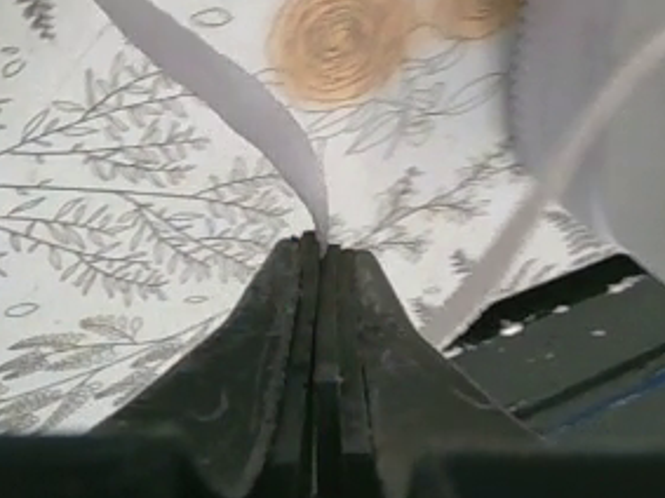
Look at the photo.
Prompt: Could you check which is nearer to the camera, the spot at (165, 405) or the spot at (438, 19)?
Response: the spot at (165, 405)

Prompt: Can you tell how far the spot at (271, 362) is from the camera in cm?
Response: 9.6 cm

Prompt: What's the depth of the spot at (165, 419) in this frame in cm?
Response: 8.2 cm

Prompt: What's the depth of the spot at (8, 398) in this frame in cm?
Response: 27.7 cm

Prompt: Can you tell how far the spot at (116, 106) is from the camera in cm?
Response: 23.8 cm

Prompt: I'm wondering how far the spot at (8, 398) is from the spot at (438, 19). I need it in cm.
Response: 15.3 cm

